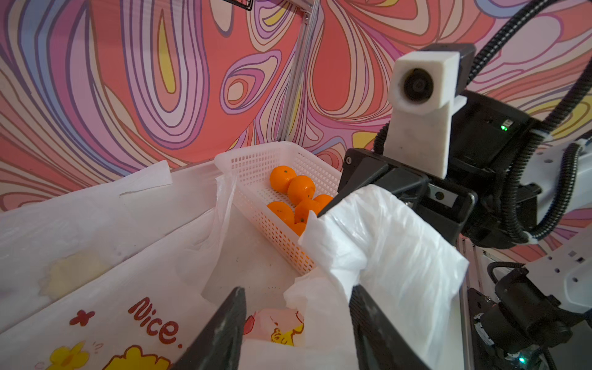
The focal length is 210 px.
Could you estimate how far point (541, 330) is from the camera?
324 millimetres

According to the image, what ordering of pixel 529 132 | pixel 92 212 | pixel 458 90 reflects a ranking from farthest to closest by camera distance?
1. pixel 92 212
2. pixel 529 132
3. pixel 458 90

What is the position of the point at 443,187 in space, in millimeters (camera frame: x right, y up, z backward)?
(111, -4, -157)

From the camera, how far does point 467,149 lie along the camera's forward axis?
0.202 metres

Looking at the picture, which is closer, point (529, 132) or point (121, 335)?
point (529, 132)

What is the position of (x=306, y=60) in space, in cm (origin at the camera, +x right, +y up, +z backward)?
(3.6, 42.3, -77.3)

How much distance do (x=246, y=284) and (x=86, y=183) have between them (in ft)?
1.311

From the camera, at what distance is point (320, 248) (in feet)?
0.372

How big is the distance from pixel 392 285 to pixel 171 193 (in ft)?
1.639

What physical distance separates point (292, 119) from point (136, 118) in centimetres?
55.4

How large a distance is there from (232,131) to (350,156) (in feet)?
1.918

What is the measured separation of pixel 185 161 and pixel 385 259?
625 mm

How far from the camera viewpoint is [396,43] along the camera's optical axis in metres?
0.599

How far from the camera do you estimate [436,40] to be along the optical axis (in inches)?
21.57

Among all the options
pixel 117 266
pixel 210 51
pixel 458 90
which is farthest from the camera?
pixel 210 51

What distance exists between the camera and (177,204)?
454 mm

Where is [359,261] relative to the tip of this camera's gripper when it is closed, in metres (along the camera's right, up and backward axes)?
(0.033, 0.010, -0.016)

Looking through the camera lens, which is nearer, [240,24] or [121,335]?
[121,335]

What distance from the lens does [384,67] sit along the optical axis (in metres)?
0.633

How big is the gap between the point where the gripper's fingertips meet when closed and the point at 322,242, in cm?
3.0

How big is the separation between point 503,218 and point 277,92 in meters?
0.736

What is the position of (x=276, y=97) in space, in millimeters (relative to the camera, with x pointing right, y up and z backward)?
(-80, 303, -799)

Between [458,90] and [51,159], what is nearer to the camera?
[458,90]

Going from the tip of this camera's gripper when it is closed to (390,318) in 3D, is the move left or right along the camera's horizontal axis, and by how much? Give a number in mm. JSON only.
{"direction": "right", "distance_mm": 46}

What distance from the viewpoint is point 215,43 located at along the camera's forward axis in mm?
524

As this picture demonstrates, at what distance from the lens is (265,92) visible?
737 millimetres

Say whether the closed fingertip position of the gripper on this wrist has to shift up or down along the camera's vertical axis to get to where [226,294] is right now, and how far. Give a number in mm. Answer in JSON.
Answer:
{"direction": "down", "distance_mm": 120}
